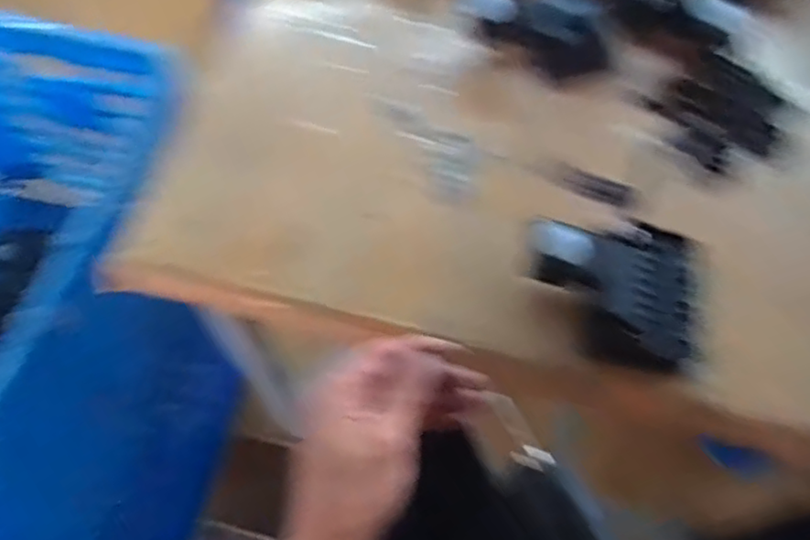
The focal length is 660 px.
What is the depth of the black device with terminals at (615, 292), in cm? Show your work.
Endpoints: (530, 275), (693, 276)
Actual size ≈ 11.5 cm
Size in the image = √((693 − 530)² + (276 − 275)²) = 163 px
Depth = focal length × actual size ÷ size in the image = 660 × 11.5 ÷ 163 = 46.6 cm
